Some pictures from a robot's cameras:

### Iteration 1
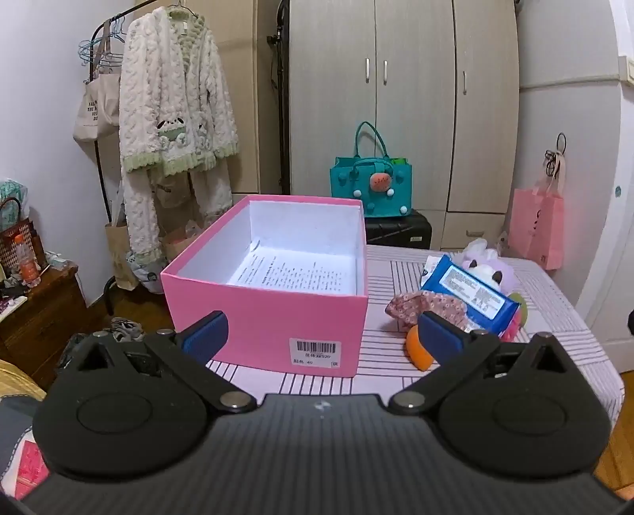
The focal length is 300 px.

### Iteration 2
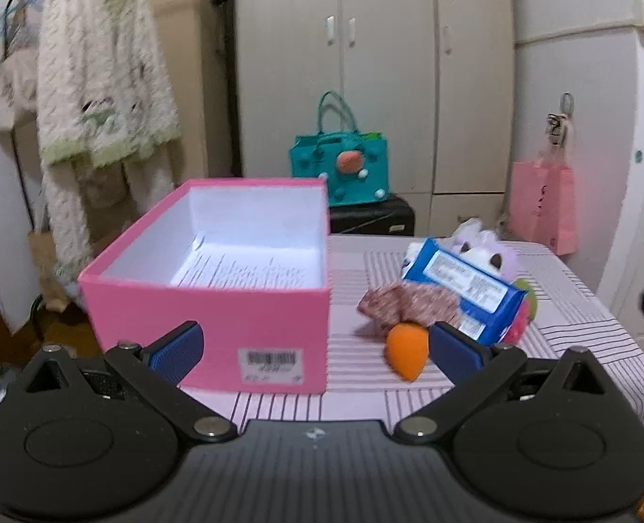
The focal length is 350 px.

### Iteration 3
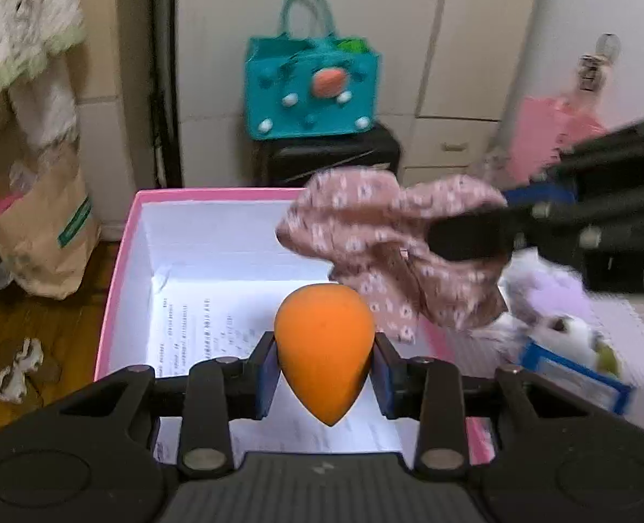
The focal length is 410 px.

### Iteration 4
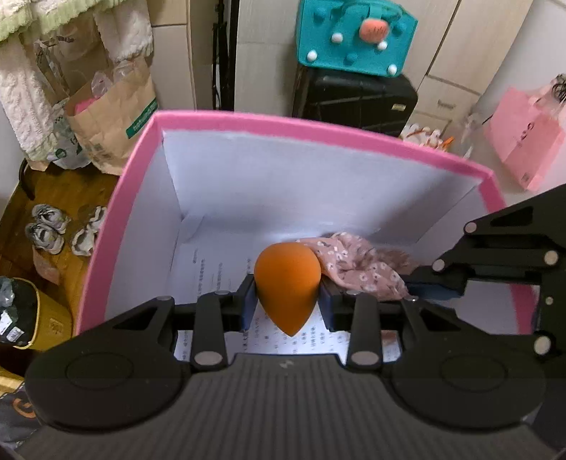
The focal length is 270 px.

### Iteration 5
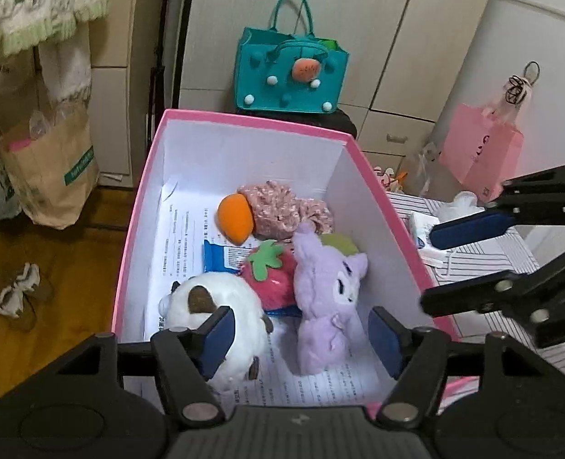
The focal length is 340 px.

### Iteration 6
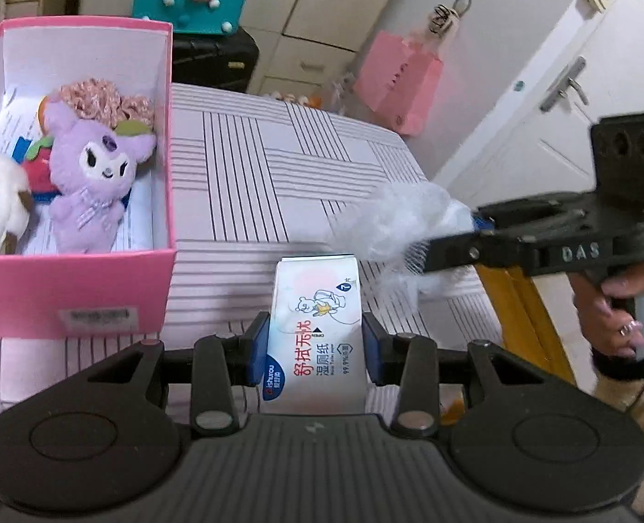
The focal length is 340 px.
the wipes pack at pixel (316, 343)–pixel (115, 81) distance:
354 millimeters.
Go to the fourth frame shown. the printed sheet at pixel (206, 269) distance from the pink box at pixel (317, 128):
124 millimeters.
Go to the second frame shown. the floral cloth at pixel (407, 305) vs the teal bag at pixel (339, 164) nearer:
The floral cloth.
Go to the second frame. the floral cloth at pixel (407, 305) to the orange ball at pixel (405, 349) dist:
40 millimeters.
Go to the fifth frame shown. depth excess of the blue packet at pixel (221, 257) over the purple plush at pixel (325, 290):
72 millimeters.
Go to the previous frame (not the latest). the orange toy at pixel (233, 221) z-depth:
340 millimeters.
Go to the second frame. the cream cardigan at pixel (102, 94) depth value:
756 millimeters.
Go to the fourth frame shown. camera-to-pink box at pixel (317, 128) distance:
122 millimeters.
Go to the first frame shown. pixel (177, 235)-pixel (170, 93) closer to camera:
Pixel (170, 93).
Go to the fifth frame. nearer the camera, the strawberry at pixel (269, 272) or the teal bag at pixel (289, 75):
The strawberry.
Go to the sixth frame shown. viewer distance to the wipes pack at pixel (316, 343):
147 millimeters.
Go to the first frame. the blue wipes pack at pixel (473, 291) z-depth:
339 millimeters.
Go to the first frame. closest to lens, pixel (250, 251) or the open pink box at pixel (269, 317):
The open pink box at pixel (269, 317).
